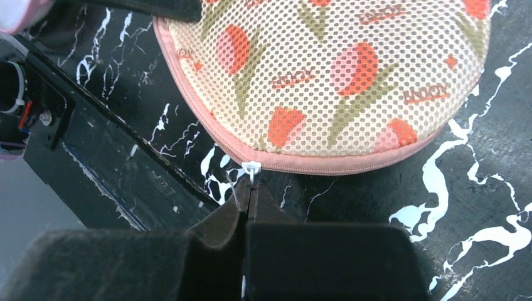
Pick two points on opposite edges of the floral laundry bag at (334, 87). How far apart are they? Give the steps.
Actual span ≈ 15.5 cm
Opposite edges: (179, 87), (473, 87)
Span in the image = 473 - 179 = 294 px
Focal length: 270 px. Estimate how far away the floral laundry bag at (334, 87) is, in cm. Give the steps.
Distance = focal length * actual span / span in the image = 270 * 15.5 / 294 = 14.2 cm
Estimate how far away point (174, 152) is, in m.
0.248
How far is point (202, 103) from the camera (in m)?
0.160
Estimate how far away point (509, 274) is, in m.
0.150
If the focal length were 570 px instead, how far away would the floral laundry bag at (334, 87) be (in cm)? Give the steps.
Distance = focal length * actual span / span in the image = 570 * 15.5 / 294 = 30.1 cm
